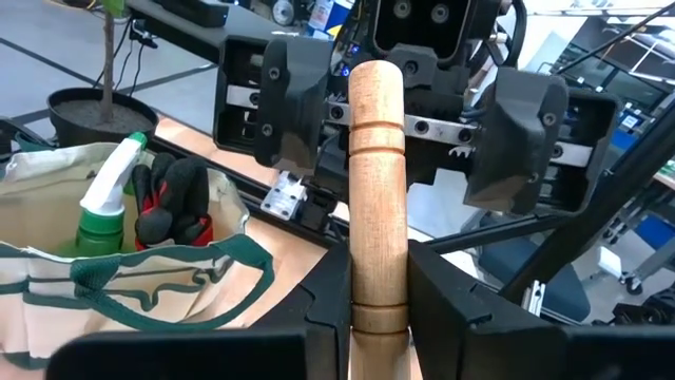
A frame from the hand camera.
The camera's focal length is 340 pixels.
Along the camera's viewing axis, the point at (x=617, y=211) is 0.47 m out.
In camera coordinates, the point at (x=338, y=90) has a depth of 0.17 m.
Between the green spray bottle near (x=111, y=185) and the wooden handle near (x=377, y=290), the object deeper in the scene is the green spray bottle.
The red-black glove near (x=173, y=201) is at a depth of 0.29 m.
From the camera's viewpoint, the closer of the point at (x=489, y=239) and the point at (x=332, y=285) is the point at (x=332, y=285).
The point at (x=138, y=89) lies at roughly 2.54 m from the camera.
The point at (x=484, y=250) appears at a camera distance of 1.52 m.
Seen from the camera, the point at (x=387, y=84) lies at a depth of 0.10 m.
